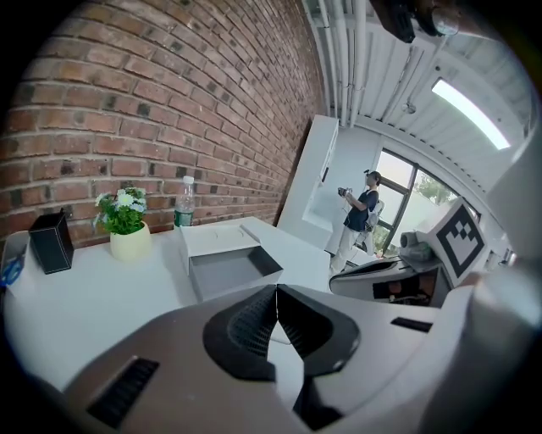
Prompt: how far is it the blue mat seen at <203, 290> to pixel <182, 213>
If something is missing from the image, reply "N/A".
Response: N/A

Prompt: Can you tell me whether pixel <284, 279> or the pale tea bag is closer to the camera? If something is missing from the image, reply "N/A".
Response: N/A

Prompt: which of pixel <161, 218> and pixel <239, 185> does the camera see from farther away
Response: Pixel <239, 185>.

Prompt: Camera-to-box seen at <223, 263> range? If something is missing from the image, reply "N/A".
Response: Approximately 358mm.

